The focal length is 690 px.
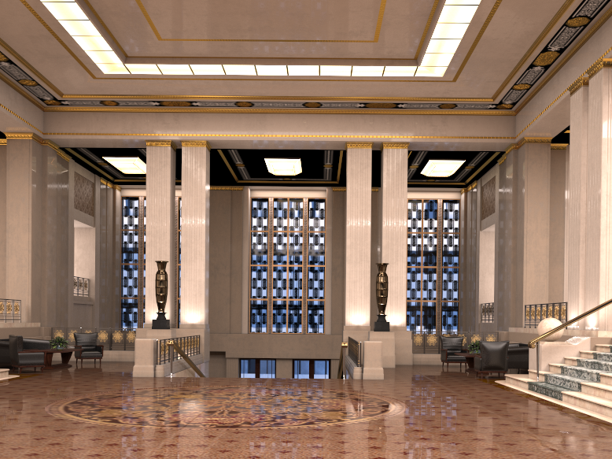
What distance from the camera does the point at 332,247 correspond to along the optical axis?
2682 cm

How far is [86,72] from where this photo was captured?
58.8ft

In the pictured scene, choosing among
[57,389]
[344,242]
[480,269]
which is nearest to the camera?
[57,389]

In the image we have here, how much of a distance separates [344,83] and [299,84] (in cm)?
118

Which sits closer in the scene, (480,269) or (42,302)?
(42,302)

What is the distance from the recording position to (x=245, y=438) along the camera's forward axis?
6.99m

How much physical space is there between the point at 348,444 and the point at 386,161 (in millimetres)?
14339

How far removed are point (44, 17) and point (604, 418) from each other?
12.9m

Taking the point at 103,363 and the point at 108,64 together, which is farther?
the point at 103,363

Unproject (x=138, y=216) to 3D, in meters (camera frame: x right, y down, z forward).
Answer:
(-6.58, -0.49, 27.74)

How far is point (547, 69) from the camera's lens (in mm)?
17035

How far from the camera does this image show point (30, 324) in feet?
62.8

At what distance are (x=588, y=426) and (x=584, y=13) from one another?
29.8 ft

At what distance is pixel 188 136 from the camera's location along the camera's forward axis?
802 inches

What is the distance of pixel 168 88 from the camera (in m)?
19.1

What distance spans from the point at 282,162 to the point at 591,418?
15.8 metres

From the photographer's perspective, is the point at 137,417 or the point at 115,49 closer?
the point at 137,417

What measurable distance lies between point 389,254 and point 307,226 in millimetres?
7972

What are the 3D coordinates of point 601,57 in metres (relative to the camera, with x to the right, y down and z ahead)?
(5.83, -3.36, 14.21)

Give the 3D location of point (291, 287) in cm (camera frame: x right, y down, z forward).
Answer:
(-57, 229, 2727)

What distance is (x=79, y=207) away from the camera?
2376 centimetres

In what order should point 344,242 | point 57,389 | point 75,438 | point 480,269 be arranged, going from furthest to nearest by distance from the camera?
point 344,242 > point 480,269 > point 57,389 > point 75,438

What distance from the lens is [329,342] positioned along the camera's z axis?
85.2 feet
